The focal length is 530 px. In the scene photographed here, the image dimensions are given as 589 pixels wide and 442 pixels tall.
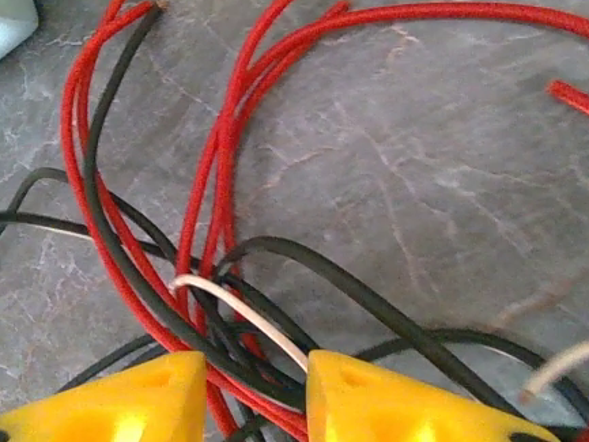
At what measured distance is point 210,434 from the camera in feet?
0.537

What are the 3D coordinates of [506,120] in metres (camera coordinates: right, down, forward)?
(0.045, -0.022, 0.116)

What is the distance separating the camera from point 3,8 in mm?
151

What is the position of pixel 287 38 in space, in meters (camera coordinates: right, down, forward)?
(-0.002, -0.045, 0.129)

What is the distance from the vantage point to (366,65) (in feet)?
0.414

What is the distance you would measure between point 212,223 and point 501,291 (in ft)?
0.238

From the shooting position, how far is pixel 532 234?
118 millimetres

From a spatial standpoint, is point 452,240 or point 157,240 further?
point 157,240

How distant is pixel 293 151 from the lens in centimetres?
13.8

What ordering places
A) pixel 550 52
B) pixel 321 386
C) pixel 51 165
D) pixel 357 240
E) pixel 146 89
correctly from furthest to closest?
pixel 51 165, pixel 146 89, pixel 357 240, pixel 550 52, pixel 321 386

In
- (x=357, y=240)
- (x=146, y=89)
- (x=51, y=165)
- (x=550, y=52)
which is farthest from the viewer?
(x=51, y=165)

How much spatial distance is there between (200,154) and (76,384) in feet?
0.318

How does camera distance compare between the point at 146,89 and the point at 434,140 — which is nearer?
the point at 434,140

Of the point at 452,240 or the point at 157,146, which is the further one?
the point at 157,146

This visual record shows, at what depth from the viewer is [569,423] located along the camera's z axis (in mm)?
121

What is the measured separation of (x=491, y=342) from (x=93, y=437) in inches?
3.43

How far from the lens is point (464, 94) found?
118 millimetres

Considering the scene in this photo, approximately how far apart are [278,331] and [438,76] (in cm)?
6.9

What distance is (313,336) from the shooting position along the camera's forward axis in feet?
0.471

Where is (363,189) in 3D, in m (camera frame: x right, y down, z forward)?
(0.017, -0.008, 0.132)

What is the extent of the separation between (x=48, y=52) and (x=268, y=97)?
3.38 inches

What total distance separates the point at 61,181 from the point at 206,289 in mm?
76

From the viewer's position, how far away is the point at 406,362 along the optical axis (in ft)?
0.439
